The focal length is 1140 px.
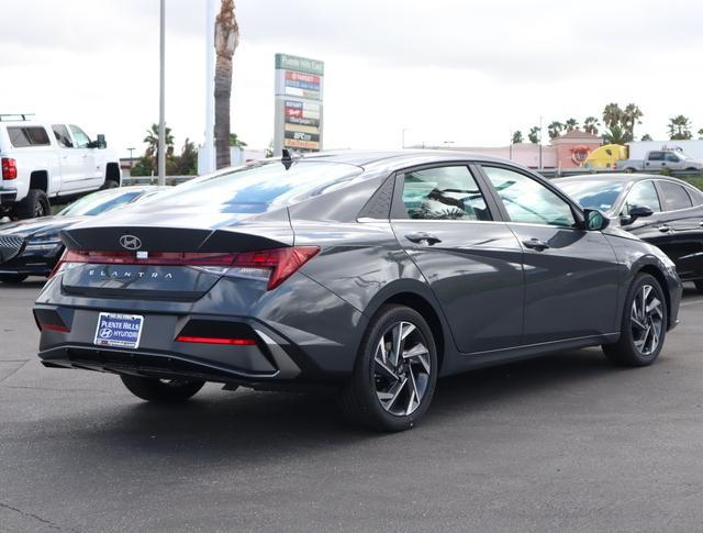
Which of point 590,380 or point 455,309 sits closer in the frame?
point 455,309

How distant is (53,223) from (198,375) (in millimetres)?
11218

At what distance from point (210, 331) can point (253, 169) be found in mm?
1687

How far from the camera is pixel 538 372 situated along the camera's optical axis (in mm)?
8242

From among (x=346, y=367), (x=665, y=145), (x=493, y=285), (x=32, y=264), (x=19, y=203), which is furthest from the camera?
(x=665, y=145)

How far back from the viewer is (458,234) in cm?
660

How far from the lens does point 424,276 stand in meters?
6.23

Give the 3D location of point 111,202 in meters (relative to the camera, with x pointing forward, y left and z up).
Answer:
(16.80, 3.55, 0.94)

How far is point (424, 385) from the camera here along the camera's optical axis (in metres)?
6.26

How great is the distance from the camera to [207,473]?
209 inches

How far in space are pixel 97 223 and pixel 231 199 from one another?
2.39 ft

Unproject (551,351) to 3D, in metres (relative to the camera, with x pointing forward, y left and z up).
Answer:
(7.38, -1.30, -0.55)

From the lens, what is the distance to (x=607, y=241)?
7.99 meters

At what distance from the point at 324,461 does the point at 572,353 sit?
4.07 m

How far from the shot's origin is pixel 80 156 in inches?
925

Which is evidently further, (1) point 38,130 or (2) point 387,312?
(1) point 38,130

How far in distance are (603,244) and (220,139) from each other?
28264mm

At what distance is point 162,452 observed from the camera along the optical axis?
5.75 m

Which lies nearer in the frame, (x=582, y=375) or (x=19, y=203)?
(x=582, y=375)

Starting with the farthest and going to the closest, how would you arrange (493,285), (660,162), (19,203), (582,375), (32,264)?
(660,162) → (19,203) → (32,264) → (582,375) → (493,285)

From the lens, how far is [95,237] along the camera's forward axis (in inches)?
231

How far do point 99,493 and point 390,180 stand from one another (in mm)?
2491

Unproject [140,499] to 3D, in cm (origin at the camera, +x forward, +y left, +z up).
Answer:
(486, 90, -100)
